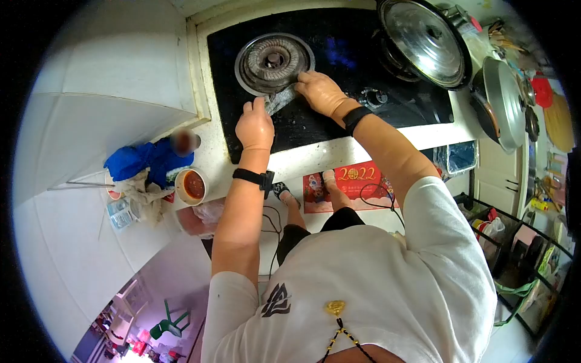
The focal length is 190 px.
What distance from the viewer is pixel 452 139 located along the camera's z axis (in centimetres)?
46.6

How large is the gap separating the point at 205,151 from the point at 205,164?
3.5cm

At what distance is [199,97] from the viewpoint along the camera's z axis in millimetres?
392

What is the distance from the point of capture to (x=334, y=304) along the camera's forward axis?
18.4 centimetres

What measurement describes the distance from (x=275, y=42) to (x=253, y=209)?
42.9cm

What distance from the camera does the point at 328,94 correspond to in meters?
0.35

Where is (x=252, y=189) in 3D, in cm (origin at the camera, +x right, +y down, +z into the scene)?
(-8.8, -0.9, 36.4)

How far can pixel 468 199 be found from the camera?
130.1cm

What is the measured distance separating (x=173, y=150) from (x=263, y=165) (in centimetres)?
26.7

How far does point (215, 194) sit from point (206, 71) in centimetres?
36.8

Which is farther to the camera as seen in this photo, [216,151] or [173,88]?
[216,151]

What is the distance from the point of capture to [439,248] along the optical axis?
0.531 feet

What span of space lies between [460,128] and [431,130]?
0.18 metres

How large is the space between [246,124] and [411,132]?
47.3cm

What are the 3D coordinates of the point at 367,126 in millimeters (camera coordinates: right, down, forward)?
(133, -127, 313)

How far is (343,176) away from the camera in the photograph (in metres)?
1.28

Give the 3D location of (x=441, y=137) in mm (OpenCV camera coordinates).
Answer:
(490, -194, 465)

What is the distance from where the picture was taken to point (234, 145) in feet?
1.50

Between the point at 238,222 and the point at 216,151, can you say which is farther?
the point at 216,151

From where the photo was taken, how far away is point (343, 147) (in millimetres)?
484

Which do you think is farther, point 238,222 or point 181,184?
point 181,184
